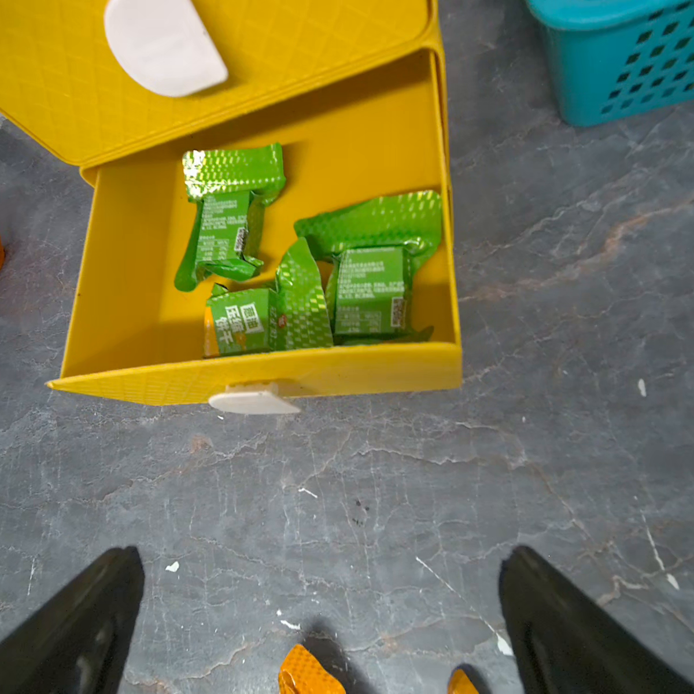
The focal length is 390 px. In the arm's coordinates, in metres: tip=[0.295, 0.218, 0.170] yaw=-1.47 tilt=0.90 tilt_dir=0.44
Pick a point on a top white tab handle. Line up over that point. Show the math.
Top white tab handle: pixel (159, 39)
Spot straight below the gripper: (422, 531)
Offset right in the picture ≈ -0.049 m
Offset up in the picture ≈ 0.156 m
Picture right, in the arm's axes = (cos(yaw), sin(yaw)) = (cos(-1.47), sin(-1.47)) = (0.101, -0.995)
Picture up, in the arm's axes = (-sin(yaw), cos(yaw)) = (0.995, 0.101)
Move = offset right * picture right + offset up * picture up = -0.049 * (0.101, -0.995) + 0.156 * (0.995, 0.101) = (0.150, 0.065) m
Goal = tip + move = (0.295, 0.218) + (0.150, 0.065) = (0.445, 0.283) m
Length of the move = sqrt(0.150^2 + 0.065^2) = 0.163 m
Lined up before moving (within 0.02 m)? 0.163 >= 0.02, so no
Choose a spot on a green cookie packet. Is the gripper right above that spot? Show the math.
Green cookie packet: pixel (232, 179)
Spot straight below the gripper: (422, 531)
Offset right in the picture ≈ -0.084 m
Offset up in the picture ≈ 0.187 m
Picture right, in the arm's axes = (cos(yaw), sin(yaw)) = (cos(-1.47), sin(-1.47)) = (0.101, -0.995)
Picture up, in the arm's axes = (-sin(yaw), cos(yaw)) = (0.995, 0.101)
Move = offset right * picture right + offset up * picture up = -0.084 * (0.101, -0.995) + 0.187 * (0.995, 0.101) = (0.178, 0.102) m
Goal = tip + move = (0.295, 0.218) + (0.178, 0.102) = (0.473, 0.320) m
Length of the move = sqrt(0.178^2 + 0.102^2) = 0.205 m
Lined up (within 0.02 m)? 0.205 >= 0.02, so no
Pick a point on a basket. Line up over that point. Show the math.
Basket: pixel (641, 56)
Spot straight below the gripper: (422, 531)
Offset right in the picture ≈ 0.143 m
Offset up in the picture ≈ 0.225 m
Picture right, in the arm's axes = (cos(yaw), sin(yaw)) = (cos(-1.47), sin(-1.47)) = (0.101, -0.995)
Picture up, in the arm's axes = (-sin(yaw), cos(yaw)) = (0.995, 0.101)
Move = offset right * picture right + offset up * picture up = 0.143 * (0.101, -0.995) + 0.225 * (0.995, 0.101) = (0.238, -0.120) m
Goal = tip + move = (0.295, 0.218) + (0.238, -0.120) = (0.533, 0.098) m
Length of the move = sqrt(0.238^2 + (-0.120)^2) = 0.267 m
Lined up before moving (within 0.02 m)? 0.267 >= 0.02, so no
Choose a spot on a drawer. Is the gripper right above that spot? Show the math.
Drawer: pixel (359, 133)
Spot straight below the gripper: (422, 531)
Offset right in the picture ≈ -0.006 m
Offset up in the picture ≈ 0.204 m
Picture right, in the arm's axes = (cos(yaw), sin(yaw)) = (cos(-1.47), sin(-1.47)) = (0.101, -0.995)
Picture up, in the arm's axes = (-sin(yaw), cos(yaw)) = (0.995, 0.101)
Move = offset right * picture right + offset up * picture up = -0.006 * (0.101, -0.995) + 0.204 * (0.995, 0.101) = (0.202, 0.027) m
Goal = tip + move = (0.295, 0.218) + (0.202, 0.027) = (0.497, 0.245) m
Length of the move = sqrt(0.202^2 + 0.027^2) = 0.204 m
Lined up (within 0.02 m)? 0.204 >= 0.02, so no
